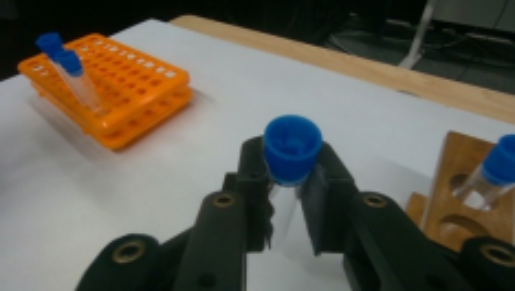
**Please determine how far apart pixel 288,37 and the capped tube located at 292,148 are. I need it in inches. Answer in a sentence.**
Pixel 288,37 and the capped tube located at 292,148 sit about 62.7 in from each other.

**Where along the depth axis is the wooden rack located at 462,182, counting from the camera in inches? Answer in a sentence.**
From the viewpoint of this photo, the wooden rack located at 462,182 is 5.4 in away.

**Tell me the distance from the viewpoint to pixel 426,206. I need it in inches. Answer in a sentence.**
From the viewpoint of this photo, pixel 426,206 is 5.3 in away.

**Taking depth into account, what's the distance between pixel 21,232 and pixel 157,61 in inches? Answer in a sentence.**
The distance from pixel 21,232 to pixel 157,61 is 9.2 in.

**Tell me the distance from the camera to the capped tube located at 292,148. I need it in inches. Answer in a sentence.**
The capped tube located at 292,148 is at a depth of 3.6 in.

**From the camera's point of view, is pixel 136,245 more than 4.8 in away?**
no

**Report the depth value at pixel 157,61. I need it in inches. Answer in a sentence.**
The distance between the lens and pixel 157,61 is 13.6 in.

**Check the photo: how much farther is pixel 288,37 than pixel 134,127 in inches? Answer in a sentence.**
Pixel 288,37 is farther from the camera than pixel 134,127 by 48.9 in.

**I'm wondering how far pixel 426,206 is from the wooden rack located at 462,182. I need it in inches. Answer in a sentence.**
Between the wooden rack located at 462,182 and pixel 426,206, the distance is 0.9 in.

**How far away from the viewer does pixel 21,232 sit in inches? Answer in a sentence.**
The picture puts pixel 21,232 at a depth of 9.4 in.

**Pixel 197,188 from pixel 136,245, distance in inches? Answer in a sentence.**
Taking depth into account, pixel 197,188 and pixel 136,245 are 8.0 in apart.

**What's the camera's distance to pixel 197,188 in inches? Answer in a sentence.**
Judging by eye, pixel 197,188 is 10.1 in from the camera.

